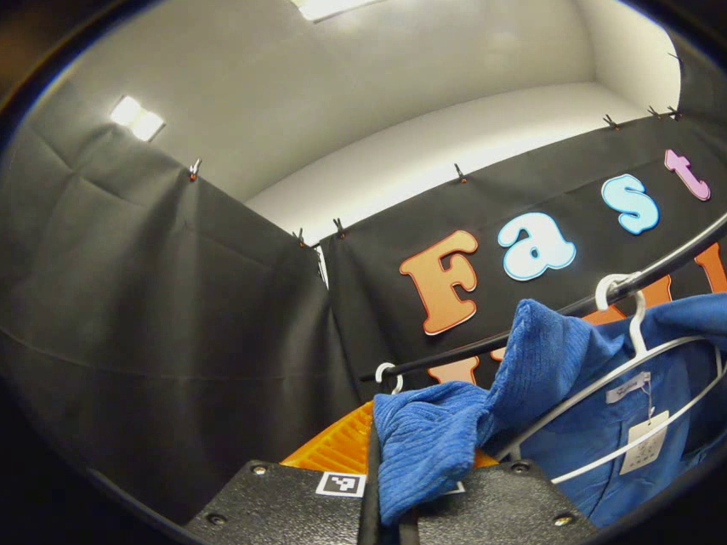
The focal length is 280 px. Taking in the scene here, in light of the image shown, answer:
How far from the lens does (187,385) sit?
0.41m

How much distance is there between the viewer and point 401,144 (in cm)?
173.8

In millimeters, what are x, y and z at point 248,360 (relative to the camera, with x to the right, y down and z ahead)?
(-281, 238, 586)

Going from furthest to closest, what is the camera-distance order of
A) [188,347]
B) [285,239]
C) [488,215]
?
[285,239], [488,215], [188,347]

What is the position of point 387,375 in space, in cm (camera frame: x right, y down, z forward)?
(3.3, 17.6, 38.3)

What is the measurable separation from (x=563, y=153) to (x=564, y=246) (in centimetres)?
46.6

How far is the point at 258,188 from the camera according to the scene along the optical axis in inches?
90.91

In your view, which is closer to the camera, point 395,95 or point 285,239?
point 285,239

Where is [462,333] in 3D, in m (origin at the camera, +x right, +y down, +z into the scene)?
(0.284, 0.203, 0.729)

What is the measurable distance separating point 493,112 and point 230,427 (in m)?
2.28

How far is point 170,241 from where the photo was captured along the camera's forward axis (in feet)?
1.76

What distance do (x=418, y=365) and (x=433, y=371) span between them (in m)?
0.43

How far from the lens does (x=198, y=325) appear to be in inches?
20.18

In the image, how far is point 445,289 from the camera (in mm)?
805

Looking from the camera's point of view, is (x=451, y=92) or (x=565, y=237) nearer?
(x=565, y=237)

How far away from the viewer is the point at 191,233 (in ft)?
1.99

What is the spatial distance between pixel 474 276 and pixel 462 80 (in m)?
1.86

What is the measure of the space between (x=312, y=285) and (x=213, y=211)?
475 mm

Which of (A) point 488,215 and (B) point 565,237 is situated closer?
(B) point 565,237

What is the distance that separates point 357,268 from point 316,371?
0.46 metres

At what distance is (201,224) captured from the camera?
2.143 ft

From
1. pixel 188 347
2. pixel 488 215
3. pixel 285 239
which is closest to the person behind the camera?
pixel 188 347

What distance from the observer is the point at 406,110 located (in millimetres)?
1784
